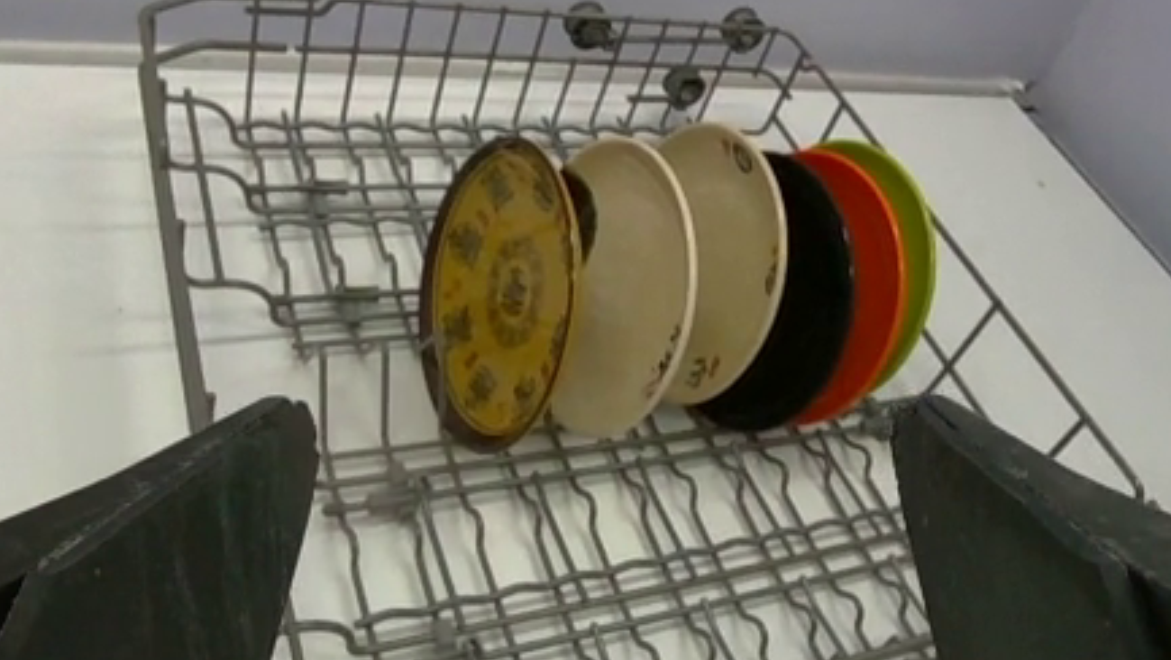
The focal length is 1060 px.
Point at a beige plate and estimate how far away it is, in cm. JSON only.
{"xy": [642, 255], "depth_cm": 51.5}
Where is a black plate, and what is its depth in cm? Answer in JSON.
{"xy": [796, 358], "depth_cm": 52.2}
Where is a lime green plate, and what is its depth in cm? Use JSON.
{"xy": [888, 174], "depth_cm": 56.8}
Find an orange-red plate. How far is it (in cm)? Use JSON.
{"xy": [874, 242], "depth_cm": 52.6}
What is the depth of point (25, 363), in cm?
48.1
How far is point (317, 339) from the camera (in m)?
0.541
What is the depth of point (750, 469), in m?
0.573
